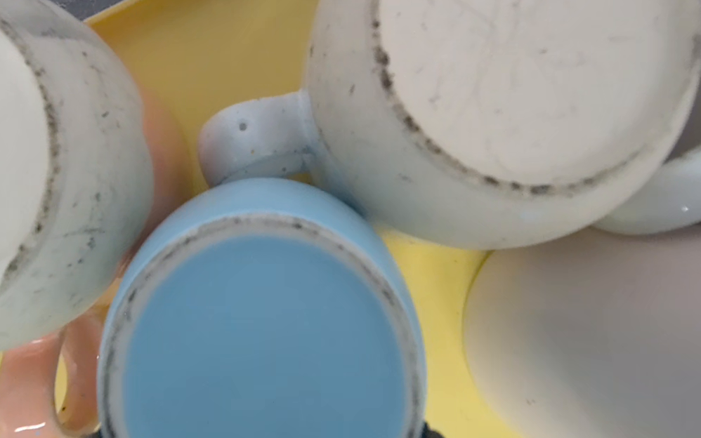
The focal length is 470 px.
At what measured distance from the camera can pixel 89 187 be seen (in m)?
0.09

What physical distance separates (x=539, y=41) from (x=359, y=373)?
70mm

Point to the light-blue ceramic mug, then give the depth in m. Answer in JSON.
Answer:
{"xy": [260, 374], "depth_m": 0.081}

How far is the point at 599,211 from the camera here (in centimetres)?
10.8

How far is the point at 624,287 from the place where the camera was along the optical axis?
0.437 feet

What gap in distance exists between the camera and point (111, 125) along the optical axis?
0.10 meters

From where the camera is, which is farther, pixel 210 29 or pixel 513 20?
pixel 210 29

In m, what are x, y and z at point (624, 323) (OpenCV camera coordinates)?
(0.063, 0.023, 0.129)

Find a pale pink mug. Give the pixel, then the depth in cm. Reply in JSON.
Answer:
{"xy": [659, 374], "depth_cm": 11.8}

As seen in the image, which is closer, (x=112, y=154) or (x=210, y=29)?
(x=112, y=154)

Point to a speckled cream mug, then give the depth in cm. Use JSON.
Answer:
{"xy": [528, 25], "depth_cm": 10.0}

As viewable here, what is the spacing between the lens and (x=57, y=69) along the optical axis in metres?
0.09

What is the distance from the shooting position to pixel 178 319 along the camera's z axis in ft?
0.26

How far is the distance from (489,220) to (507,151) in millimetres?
14

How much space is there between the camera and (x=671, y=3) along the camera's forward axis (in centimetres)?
10.4

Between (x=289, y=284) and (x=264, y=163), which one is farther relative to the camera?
(x=264, y=163)

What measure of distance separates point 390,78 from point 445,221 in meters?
0.03

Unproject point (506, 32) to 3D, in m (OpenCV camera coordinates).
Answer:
(0.030, -0.035, 0.099)

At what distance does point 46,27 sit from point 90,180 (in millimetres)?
31

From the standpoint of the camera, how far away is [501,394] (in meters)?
0.17
